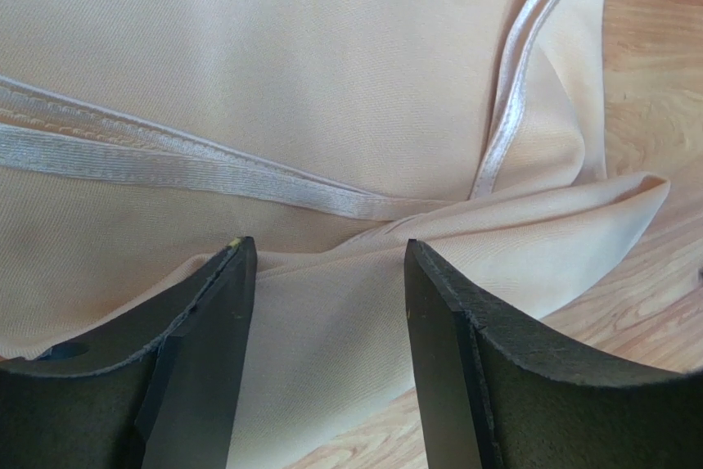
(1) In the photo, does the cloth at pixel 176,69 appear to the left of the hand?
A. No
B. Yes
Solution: B. Yes
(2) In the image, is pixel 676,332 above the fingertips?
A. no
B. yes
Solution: A. no
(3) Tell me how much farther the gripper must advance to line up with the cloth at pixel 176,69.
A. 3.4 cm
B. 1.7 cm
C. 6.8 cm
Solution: A. 3.4 cm
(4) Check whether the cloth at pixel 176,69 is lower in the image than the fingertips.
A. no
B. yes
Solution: A. no
